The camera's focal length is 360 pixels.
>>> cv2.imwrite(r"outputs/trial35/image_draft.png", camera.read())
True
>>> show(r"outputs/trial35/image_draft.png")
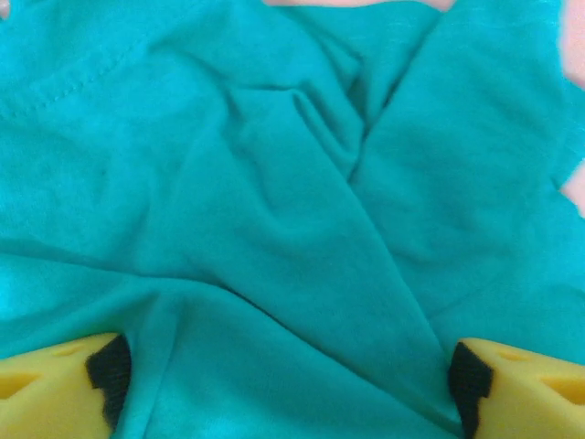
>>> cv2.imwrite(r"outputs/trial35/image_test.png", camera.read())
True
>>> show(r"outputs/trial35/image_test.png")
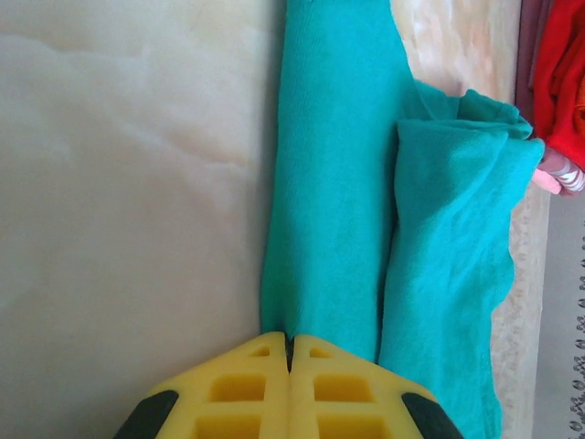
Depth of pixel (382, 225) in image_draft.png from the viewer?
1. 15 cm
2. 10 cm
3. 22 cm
2. 10 cm

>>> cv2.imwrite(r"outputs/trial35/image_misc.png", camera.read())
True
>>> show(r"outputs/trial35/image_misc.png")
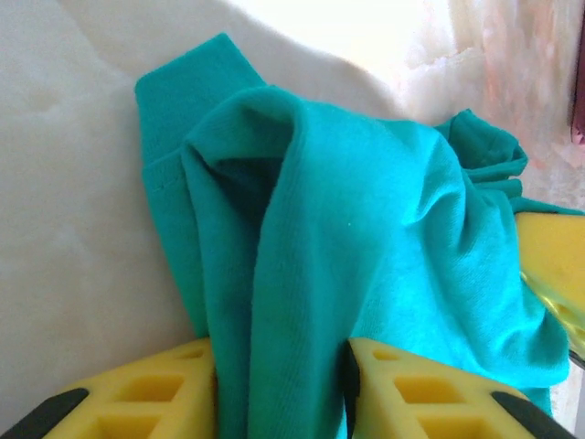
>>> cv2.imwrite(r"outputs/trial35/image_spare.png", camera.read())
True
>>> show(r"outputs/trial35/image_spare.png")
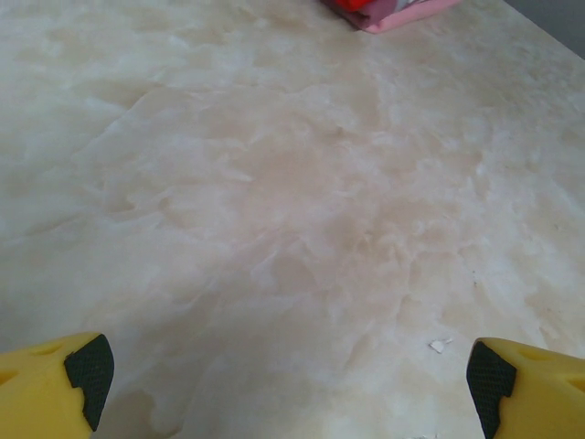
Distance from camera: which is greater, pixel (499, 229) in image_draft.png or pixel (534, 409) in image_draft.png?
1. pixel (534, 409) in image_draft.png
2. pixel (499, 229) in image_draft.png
2. pixel (499, 229) in image_draft.png

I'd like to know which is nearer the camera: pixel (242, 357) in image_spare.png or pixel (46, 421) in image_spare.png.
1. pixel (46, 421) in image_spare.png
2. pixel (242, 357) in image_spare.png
1. pixel (46, 421) in image_spare.png

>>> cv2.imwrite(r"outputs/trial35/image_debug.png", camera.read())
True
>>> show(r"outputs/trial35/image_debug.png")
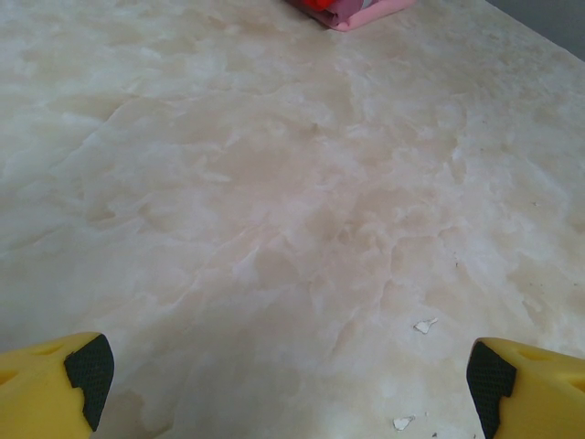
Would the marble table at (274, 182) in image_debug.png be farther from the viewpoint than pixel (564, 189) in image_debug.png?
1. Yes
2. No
2. No

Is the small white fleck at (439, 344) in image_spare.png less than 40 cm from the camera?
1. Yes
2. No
1. Yes

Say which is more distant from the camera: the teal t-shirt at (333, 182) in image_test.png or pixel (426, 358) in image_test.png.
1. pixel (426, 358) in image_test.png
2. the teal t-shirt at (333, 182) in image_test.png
1. pixel (426, 358) in image_test.png

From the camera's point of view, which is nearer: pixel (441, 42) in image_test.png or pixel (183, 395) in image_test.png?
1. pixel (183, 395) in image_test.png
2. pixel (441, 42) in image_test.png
1. pixel (183, 395) in image_test.png

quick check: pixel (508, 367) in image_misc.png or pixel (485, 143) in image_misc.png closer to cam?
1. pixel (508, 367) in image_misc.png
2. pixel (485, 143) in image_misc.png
1. pixel (508, 367) in image_misc.png

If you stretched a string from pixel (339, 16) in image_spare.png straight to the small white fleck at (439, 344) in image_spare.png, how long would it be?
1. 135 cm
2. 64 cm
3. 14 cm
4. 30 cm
4. 30 cm

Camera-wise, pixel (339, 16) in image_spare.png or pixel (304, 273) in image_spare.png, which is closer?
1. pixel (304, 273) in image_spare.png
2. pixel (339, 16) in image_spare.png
1. pixel (304, 273) in image_spare.png

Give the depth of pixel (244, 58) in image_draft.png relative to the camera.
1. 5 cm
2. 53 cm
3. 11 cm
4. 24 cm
3. 11 cm

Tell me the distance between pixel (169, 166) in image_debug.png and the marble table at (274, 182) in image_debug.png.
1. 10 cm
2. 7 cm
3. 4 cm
2. 7 cm

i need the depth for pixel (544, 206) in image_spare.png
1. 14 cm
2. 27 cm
2. 27 cm

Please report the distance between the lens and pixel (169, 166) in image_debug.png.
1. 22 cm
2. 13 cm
1. 22 cm

